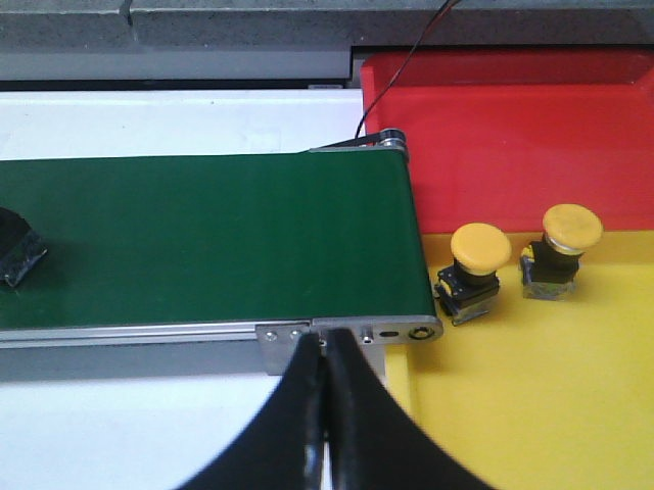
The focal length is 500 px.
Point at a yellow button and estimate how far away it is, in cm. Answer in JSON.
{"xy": [480, 245], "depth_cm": 32.6}
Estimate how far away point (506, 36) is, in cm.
50.8
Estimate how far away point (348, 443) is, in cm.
7.2
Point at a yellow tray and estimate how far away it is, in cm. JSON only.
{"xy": [534, 392], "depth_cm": 34.0}
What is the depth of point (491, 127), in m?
0.52
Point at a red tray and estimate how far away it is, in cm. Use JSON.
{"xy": [516, 132], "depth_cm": 51.0}
